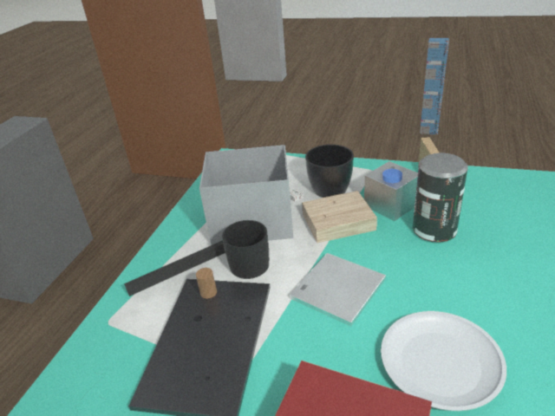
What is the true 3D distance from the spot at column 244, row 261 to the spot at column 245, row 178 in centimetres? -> 19.7
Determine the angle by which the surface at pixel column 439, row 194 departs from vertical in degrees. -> 0
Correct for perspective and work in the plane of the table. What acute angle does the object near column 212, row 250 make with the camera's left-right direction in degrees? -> 32
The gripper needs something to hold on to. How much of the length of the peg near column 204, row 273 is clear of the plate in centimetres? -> 3.6
